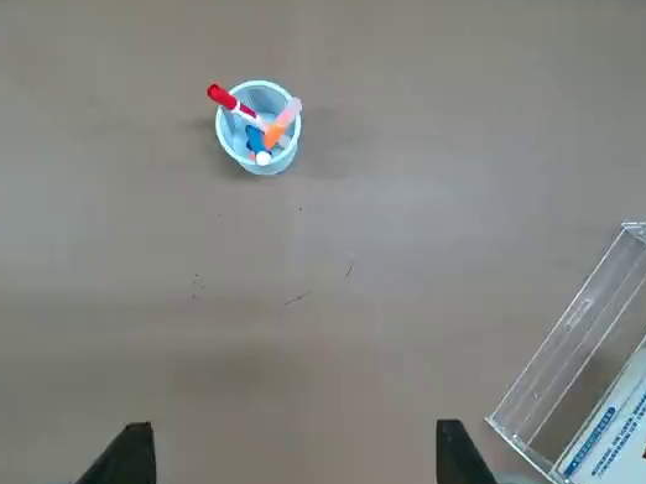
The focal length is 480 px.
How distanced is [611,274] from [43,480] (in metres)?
0.78

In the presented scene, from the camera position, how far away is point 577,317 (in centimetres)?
61.6

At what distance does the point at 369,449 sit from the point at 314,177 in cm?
35.8

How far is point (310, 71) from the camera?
24.26 inches

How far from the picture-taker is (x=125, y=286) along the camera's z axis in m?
0.61

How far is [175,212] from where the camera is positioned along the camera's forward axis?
2.005 feet

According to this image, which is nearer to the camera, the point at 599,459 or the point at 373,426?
the point at 599,459

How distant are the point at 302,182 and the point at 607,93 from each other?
412mm

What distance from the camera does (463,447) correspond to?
4.66 inches

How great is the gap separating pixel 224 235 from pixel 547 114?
0.44 metres

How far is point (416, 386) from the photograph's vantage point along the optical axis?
24.14 inches

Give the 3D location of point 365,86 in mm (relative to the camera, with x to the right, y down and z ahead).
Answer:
(55, -199, 617)

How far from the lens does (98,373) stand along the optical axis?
607mm

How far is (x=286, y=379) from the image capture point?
611mm

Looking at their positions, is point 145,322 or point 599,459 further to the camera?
point 145,322

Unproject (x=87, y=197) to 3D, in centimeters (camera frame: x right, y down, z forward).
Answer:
(-30.0, -5.6, 61.0)
